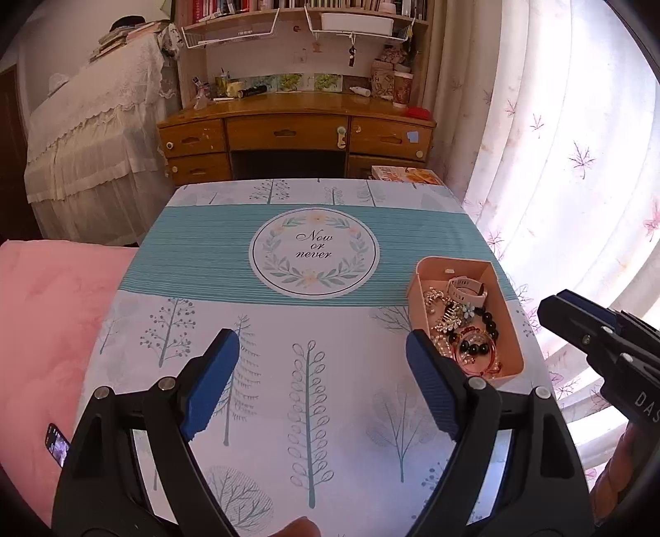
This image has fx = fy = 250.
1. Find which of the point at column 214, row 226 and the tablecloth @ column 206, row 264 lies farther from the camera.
the point at column 214, row 226
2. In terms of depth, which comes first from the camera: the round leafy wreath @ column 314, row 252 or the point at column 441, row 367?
the point at column 441, row 367
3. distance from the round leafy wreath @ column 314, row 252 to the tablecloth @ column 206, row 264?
167 mm
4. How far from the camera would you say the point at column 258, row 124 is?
853 mm
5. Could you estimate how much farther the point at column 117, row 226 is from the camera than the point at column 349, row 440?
862 mm
